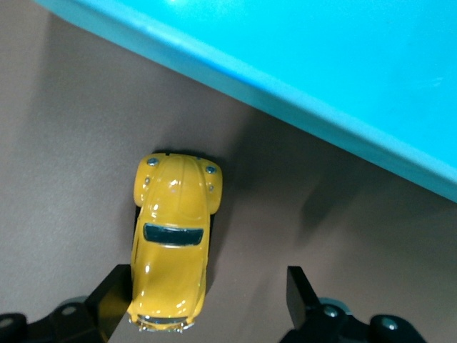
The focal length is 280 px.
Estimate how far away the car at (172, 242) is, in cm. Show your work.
Actual size ≈ 3.9 cm
Edges: (134, 240), (209, 244)
Size in pixels = √((209 - 134)² + (244 - 240)²) = 75 px
Depth = focal length · actual size / size in pixels = 280 · 3.9 / 75 = 14.6 cm
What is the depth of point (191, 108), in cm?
16.1
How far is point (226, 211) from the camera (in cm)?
17.6
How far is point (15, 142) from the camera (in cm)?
15.0
